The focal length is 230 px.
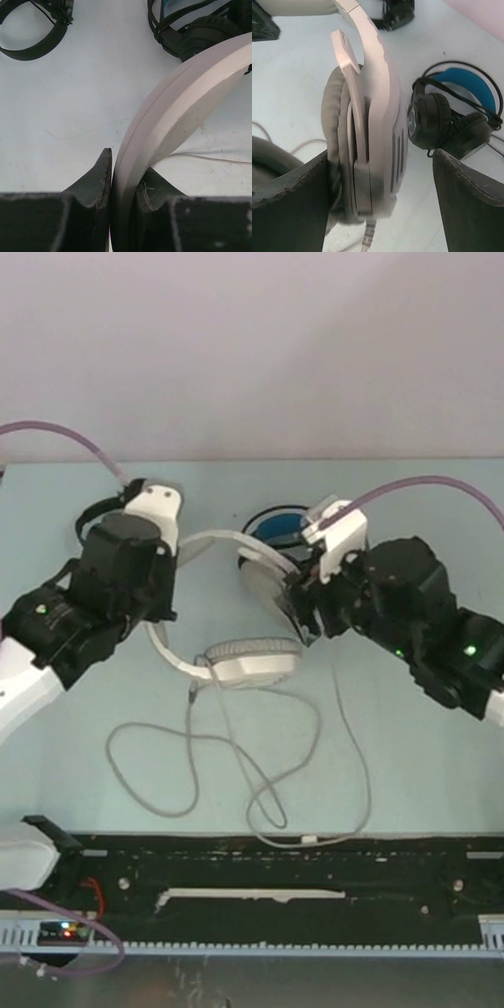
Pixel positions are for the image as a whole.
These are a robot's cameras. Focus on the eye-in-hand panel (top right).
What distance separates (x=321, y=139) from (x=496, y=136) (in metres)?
0.349

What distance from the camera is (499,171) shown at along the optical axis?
0.425m

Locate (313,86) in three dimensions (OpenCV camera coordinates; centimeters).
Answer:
(-13.4, -8.2, 47.7)

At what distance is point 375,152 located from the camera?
131 millimetres

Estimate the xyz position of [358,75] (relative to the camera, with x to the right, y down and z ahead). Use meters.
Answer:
(-0.012, -0.031, 0.139)

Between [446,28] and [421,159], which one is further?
[446,28]

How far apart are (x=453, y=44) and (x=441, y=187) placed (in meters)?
0.494

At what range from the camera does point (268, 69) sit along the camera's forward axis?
1.604 feet

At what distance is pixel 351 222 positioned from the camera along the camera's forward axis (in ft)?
0.452

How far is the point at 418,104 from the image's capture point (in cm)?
38.0

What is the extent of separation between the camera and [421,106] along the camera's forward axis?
0.371 metres

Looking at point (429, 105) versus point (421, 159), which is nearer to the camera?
point (429, 105)

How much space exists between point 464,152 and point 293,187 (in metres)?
0.319

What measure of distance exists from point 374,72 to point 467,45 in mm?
473

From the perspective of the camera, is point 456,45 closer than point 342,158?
No

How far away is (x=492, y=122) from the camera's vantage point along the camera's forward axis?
15.76 inches

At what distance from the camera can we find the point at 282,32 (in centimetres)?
52.8
